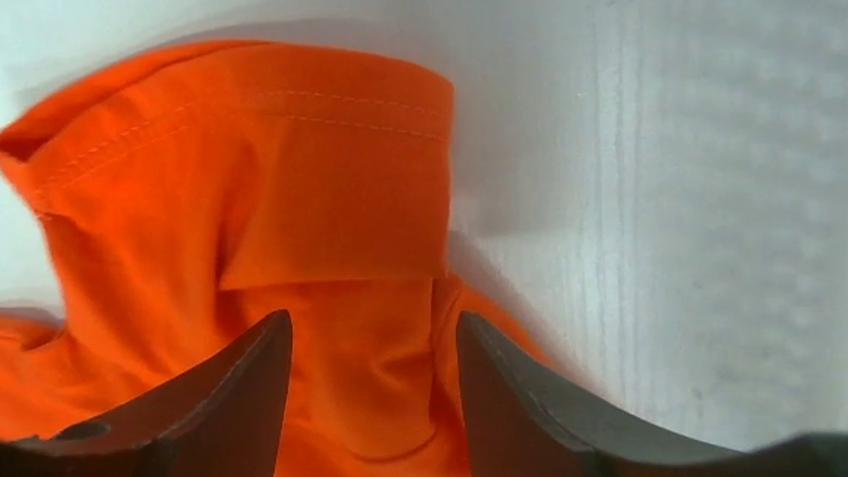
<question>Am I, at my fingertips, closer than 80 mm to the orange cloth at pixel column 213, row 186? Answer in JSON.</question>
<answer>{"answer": true}</answer>
